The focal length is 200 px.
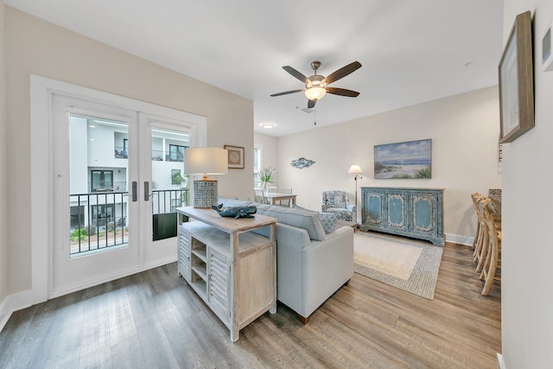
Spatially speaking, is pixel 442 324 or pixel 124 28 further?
pixel 124 28

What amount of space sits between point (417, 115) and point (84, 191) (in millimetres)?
5378

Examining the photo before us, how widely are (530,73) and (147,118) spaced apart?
320 cm

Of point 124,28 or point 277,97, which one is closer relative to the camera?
point 124,28

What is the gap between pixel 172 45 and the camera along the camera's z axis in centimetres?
222

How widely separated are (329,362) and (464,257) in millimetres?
2863

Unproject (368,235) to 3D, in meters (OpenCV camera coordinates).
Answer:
(1.85, 1.03, 3.95)

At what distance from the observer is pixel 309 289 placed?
5.19ft

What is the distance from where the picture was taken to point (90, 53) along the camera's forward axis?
6.95 ft

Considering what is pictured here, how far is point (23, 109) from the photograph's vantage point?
1778 millimetres

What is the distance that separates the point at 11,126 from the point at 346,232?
324 cm

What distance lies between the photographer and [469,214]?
11.2 feet

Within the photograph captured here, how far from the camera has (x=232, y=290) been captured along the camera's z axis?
4.57ft

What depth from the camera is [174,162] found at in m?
2.80

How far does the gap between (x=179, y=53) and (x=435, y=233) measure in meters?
4.72

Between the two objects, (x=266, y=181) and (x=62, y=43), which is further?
(x=266, y=181)

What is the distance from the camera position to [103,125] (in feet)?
7.43

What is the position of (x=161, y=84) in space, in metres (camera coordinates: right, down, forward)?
(-1.54, -1.34, 2.62)

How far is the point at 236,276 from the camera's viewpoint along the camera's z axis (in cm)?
138

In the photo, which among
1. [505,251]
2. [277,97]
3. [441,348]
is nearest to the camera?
[505,251]

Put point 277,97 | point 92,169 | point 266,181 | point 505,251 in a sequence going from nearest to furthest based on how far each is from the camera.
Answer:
point 505,251 < point 92,169 < point 277,97 < point 266,181

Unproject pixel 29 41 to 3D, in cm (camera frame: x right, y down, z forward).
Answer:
(-229, -132, 182)

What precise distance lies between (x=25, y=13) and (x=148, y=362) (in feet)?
10.3
